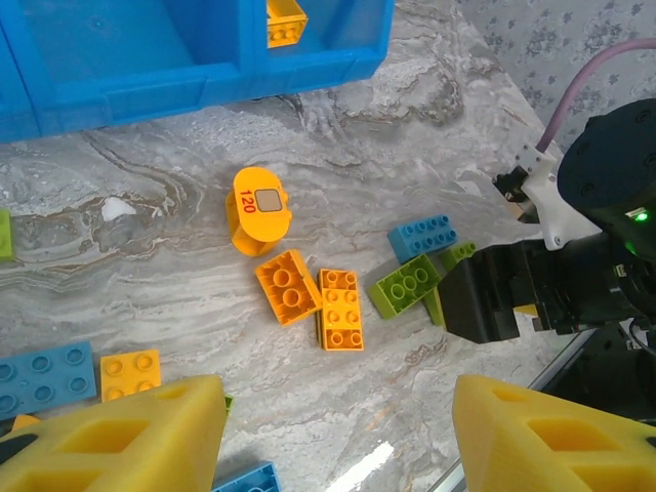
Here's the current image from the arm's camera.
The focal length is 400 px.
(1) The lime green brick at (x=395, y=292) stays where it is. Does the smooth blue plastic bin at (x=100, y=62) need to be moved left or right to reach it?
Solution: right
(2) For the light blue brick at (x=428, y=235), the stationary target, which direction must the smooth blue plastic bin at (x=100, y=62) be moved horizontally in the image?
Solution: right
(3) In the image, going from the smooth blue plastic bin at (x=100, y=62) to the light blue brick at (x=428, y=235), is the direction up or down?
Solution: down
(4) Which way, up or down in the image, would the lime green brick at (x=395, y=292) have to slide to end up at the smooth blue plastic bin at (x=100, y=62)?
Solution: up
(5) Is the gripper opening of 2 centimeters too narrow to fit around the light blue brick at (x=428, y=235)?
Solution: yep
(6) Based on the photo, is the lime green brick at (x=395, y=292) too wide to grip with fingers that open to 7 centimeters?
Solution: nope
